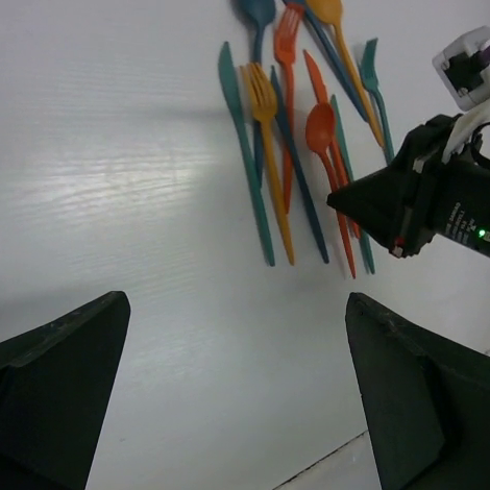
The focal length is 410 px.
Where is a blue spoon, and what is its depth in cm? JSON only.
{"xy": [265, 16], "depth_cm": 33.3}
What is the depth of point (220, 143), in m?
0.33
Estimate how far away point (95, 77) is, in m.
0.27
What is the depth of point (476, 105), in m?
0.25
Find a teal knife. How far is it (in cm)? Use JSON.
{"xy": [225, 65], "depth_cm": 32.4}
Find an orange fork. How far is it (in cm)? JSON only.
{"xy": [286, 31], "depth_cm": 35.2}
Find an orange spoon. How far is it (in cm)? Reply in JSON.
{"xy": [321, 124], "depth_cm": 37.5}
